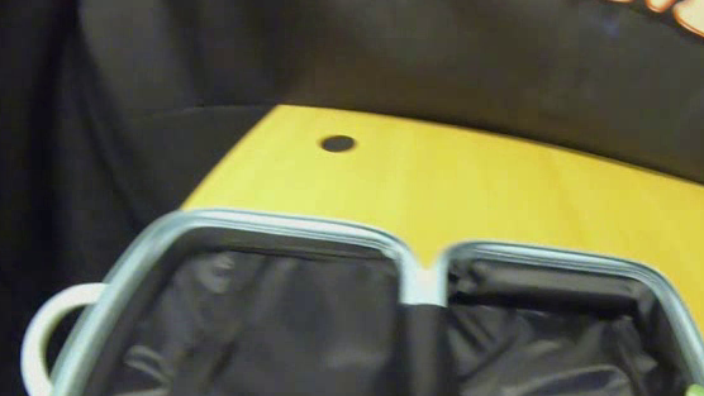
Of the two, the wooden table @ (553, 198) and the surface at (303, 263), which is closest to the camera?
Pretty sure it's the surface at (303, 263).

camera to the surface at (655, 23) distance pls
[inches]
The camera is 17.4 inches from the surface at (655, 23).

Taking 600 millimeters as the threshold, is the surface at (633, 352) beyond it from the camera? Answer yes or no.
No

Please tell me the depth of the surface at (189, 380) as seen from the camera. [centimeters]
Roughly 23.9 centimeters from the viewpoint.

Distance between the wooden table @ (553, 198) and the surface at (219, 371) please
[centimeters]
approx 46.6 centimeters

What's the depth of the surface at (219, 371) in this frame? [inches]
9.8 inches.

